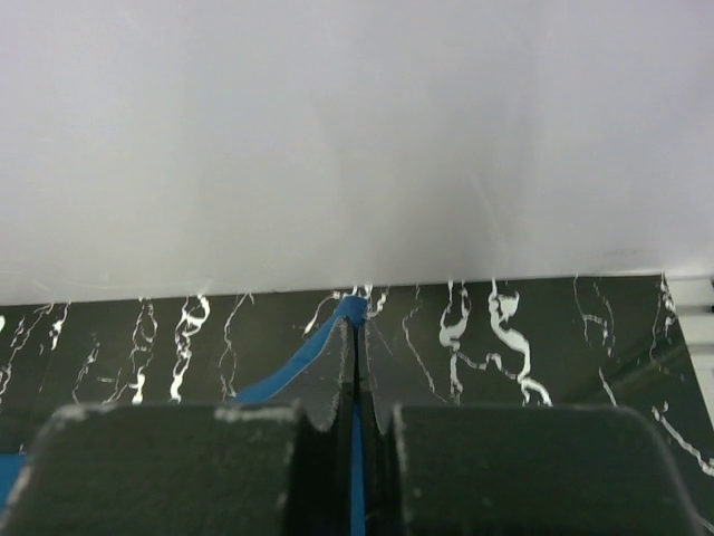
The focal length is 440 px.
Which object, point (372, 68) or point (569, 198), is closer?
point (372, 68)

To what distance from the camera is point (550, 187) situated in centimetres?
23.8

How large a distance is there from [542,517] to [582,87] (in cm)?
19.2

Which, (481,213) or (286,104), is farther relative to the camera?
(481,213)

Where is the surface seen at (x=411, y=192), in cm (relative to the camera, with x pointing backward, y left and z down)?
(-24.6, -2.8, -4.5)

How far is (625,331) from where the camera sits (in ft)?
1.020

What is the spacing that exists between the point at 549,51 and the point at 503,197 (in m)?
0.094

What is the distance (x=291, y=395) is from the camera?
3.23 inches

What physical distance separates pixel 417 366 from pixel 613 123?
0.202 m

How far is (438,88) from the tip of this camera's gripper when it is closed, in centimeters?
10.6

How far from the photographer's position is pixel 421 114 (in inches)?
7.60

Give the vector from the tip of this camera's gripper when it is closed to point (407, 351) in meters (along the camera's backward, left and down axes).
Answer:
(-0.182, -0.037, 0.040)

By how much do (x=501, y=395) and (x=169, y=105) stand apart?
10.58 inches

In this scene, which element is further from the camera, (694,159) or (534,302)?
(534,302)

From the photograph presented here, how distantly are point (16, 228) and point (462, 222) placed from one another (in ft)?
0.961

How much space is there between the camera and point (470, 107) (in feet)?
0.621

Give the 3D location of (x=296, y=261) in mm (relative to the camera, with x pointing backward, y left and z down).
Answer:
(-326, 49, -8)

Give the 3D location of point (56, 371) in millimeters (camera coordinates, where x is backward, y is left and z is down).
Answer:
(-372, 263, 85)

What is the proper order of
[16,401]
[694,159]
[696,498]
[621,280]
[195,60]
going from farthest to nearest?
[16,401], [621,280], [696,498], [694,159], [195,60]

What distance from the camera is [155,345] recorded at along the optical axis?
1.206ft

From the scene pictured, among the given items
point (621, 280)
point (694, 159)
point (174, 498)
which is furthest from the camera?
point (621, 280)

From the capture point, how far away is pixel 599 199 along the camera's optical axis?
24.8 cm

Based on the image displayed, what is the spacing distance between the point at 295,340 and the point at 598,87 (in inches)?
10.35

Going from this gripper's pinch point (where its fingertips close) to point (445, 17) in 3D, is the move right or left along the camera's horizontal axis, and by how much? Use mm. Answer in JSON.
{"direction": "right", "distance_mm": 31}

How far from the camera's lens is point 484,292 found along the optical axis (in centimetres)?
34.3

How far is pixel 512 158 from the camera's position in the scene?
218 millimetres

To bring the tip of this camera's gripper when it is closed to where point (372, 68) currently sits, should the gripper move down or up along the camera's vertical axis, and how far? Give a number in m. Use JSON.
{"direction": "up", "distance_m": 0.100}
